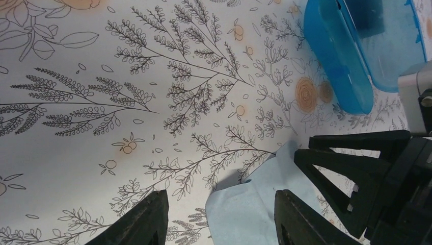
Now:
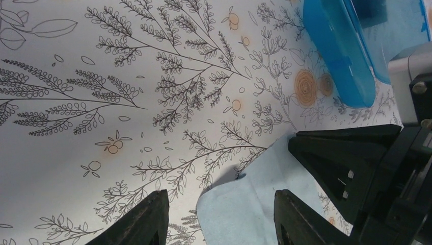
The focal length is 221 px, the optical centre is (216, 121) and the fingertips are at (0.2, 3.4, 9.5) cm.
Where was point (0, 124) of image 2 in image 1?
[31, 125]
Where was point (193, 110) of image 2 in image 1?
[200, 115]
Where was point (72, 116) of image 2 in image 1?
[92, 119]
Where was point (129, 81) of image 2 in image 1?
[143, 87]
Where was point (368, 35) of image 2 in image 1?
[366, 46]
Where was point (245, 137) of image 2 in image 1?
[248, 141]
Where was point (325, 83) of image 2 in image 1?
[325, 91]
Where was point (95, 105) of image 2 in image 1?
[112, 109]
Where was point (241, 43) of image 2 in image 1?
[245, 53]
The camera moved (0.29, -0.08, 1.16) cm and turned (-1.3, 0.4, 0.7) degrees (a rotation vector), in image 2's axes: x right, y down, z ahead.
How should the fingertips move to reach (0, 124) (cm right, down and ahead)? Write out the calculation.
Match in image 1: (31, 125)
Lens distortion: small
Corrected for the turn = (31, 125) rotated by (1.3, -0.4, -0.7) degrees = (28, 122)
Disparity in x = 28 - 0 = 28 px
Pixels from centre = 28 - 216 = -188 px
Depth = (focal length · move right - pixels from centre · move ahead) / disparity = (221 · 0.29 - (-188) · 1.16) / 28 = (64.09 - (-218.08)) / 28 = 282.17 / 28 = 10.1 cm
Right of the camera = (x - centre x) · depth / focal length = (0 - 216) · 10.1 / 221 = -9.9 cm
Down from the camera = (y - centre y) · depth / focal length = (124 - 121) · 10.1 / 221 = 0.1 cm
Offset = (right, down, depth) - fingertips = (-9.9, 0.1, 10.1) - (0.2, 3.4, 9.5) = (-10.1, -3.3, 0.6) cm
Is that point where the fingertips would close? no
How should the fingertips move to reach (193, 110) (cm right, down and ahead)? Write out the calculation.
Match in image 1: (200, 115)
Lens distortion: small
Corrected for the turn = (200, 115) rotated by (1.3, -0.4, -0.7) degrees = (198, 110)
Disparity in x = 198 - 193 = 5 px, too small to triangulate
Estimated depth ≈ 15.7 cm
Right of the camera = (x - centre x) · depth / focal length = (193 - 216) · 15.7 / 221 = -1.6 cm
Down from the camera = (y - centre y) · depth / focal length = (110 - 121) · 15.7 / 221 = -0.8 cm
Offset = (right, down, depth) - fingertips = (-1.6, -0.8, 15.7) - (0.2, 3.4, 9.5) = (-1.8, -4.2, 6.2) cm
Is that point where the fingertips would close? no
